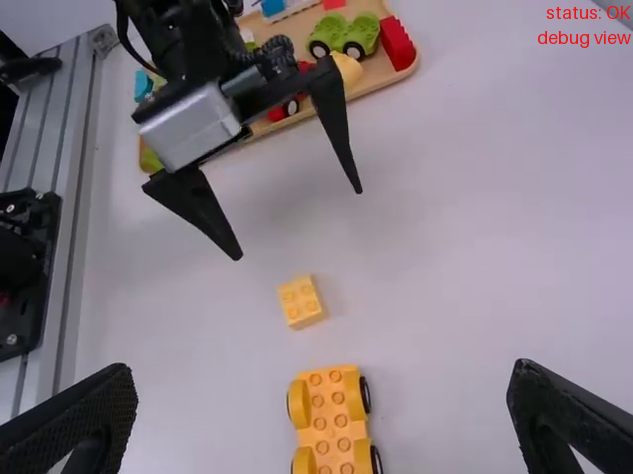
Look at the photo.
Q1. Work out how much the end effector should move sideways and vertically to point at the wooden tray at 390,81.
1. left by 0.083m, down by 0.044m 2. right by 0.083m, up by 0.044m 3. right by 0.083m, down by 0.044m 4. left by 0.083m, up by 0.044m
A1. 2

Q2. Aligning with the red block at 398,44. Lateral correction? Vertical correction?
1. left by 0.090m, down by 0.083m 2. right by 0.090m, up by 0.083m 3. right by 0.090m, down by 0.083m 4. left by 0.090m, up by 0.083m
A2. 2

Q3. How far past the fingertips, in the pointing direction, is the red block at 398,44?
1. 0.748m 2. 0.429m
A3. 2

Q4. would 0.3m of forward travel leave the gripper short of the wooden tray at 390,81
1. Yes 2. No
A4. 1

